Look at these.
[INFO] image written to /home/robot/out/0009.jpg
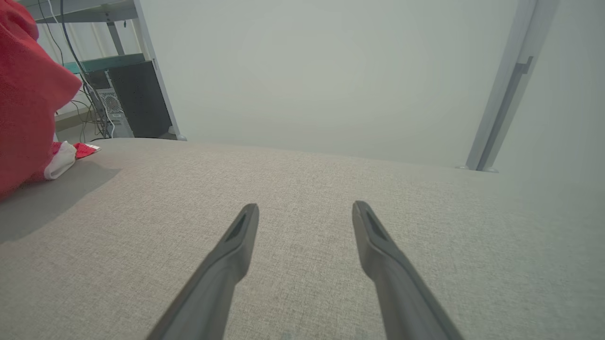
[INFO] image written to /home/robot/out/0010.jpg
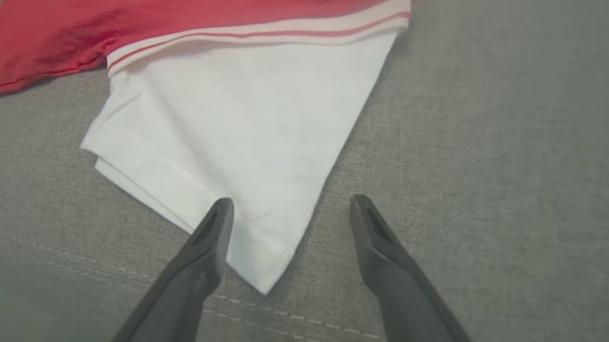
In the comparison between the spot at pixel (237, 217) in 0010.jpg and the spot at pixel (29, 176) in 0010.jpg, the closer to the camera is the spot at pixel (237, 217) in 0010.jpg.
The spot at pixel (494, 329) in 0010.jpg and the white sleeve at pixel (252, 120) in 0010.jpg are 11 cm apart.
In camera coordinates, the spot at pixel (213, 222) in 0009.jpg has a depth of 23 cm.
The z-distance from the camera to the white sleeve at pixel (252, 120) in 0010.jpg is 13 cm.
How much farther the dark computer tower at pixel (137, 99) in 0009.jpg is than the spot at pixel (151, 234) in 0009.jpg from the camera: 102 cm.
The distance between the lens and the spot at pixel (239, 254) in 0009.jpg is 8 cm.
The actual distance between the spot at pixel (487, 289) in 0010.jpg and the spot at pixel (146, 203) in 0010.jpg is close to 13 cm.
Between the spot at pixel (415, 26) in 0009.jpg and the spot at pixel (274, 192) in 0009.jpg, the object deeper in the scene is the spot at pixel (415, 26) in 0009.jpg.
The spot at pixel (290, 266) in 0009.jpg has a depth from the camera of 19 cm.
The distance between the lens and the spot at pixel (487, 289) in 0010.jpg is 9 cm.
